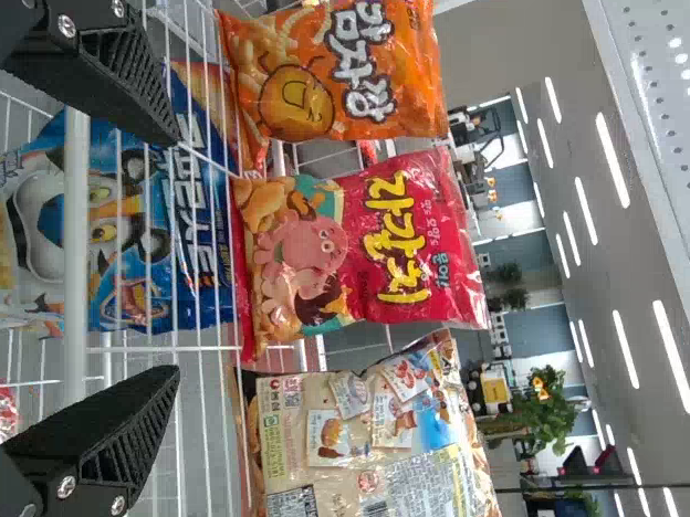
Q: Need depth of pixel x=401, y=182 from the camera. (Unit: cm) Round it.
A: 38 cm
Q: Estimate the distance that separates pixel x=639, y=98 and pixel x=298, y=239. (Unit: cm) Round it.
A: 31 cm
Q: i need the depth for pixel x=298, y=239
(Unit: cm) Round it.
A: 37 cm
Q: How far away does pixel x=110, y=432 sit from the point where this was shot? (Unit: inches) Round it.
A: 4 in
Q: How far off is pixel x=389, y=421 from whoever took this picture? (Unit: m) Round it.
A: 0.34 m
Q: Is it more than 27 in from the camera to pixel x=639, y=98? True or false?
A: false
